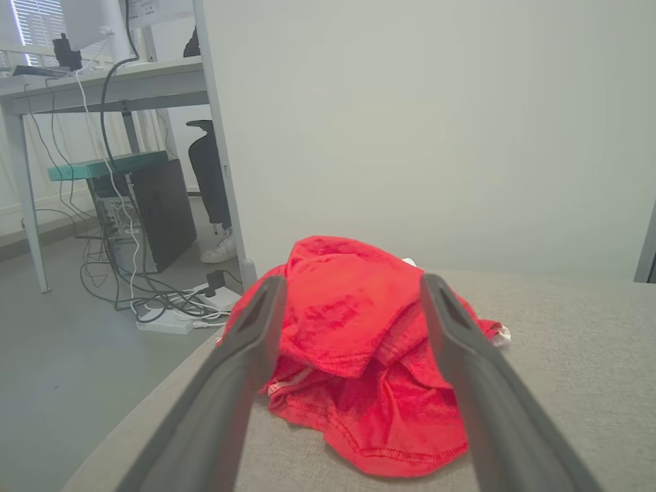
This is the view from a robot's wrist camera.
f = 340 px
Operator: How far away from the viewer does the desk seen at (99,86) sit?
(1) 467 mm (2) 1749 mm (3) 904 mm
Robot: 3
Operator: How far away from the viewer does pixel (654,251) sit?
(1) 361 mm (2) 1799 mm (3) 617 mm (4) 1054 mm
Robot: 3
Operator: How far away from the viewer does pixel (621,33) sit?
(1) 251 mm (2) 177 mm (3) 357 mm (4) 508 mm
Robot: 4
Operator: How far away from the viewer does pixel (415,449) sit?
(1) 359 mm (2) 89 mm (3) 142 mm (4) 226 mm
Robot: 4
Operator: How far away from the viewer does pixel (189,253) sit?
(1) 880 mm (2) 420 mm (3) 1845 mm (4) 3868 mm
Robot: 3
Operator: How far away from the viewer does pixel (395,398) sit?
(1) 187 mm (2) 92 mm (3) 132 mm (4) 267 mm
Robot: 4
